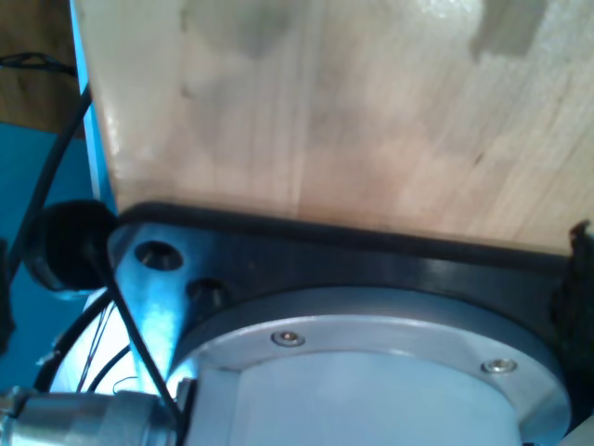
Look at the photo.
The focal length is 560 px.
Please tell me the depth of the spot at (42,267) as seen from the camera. 11.7 cm.
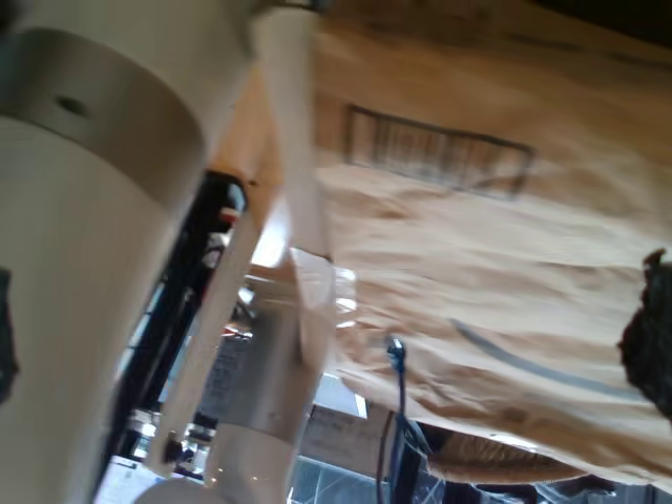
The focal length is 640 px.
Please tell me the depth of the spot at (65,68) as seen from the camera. 22.9 cm.
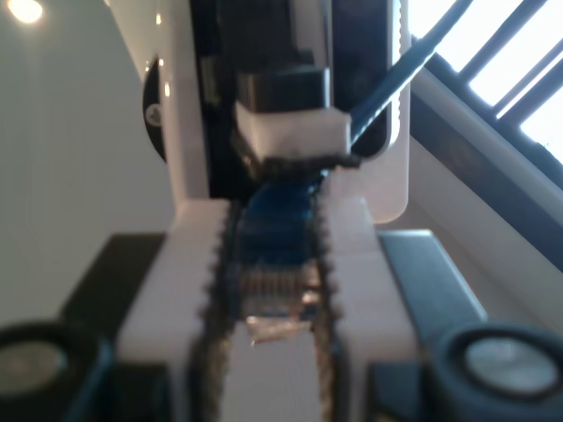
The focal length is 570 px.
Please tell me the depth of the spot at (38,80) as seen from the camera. 177.7 cm.
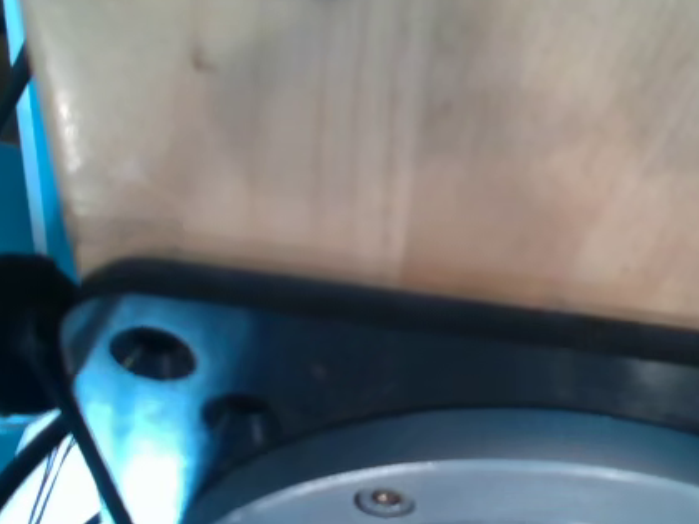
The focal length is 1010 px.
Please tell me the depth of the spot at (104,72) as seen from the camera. 11.4 cm.
